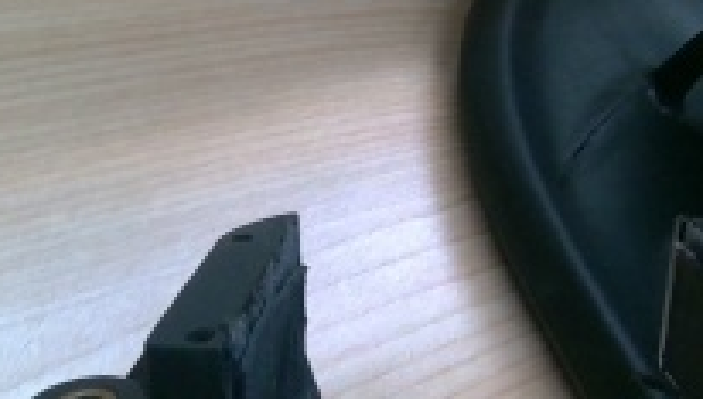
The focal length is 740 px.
What's the camera's distance to the point at 315,196, in cm? Digits only. 18
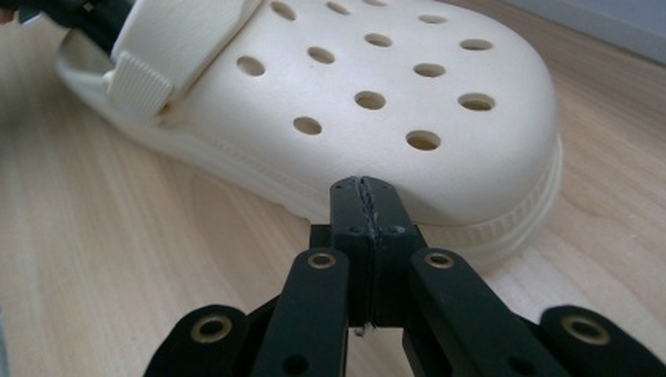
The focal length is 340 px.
What's the camera's distance to the point at 500,264, in cm? Digits only. 13
